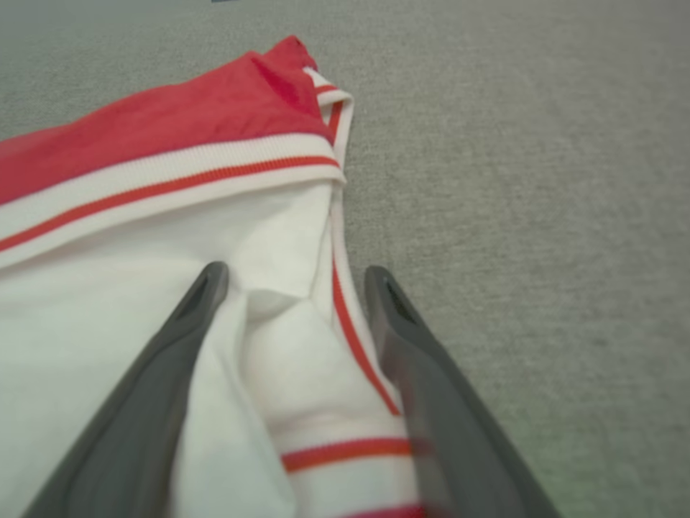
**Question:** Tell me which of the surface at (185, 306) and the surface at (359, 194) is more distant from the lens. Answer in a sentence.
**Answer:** The farther one is the surface at (359, 194).

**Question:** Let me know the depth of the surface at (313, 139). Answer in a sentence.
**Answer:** It's 4.1 in away.

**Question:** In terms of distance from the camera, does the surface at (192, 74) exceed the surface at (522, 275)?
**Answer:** yes

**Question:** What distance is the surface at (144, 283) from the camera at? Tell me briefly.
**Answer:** Maybe 3.6 in.

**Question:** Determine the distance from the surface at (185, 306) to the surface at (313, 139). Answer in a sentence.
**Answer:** I get 2.3 in.

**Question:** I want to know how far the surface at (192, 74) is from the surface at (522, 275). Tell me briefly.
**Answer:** Estimated: 6.1 in.

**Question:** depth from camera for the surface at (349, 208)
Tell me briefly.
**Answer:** Maybe 4.2 in.

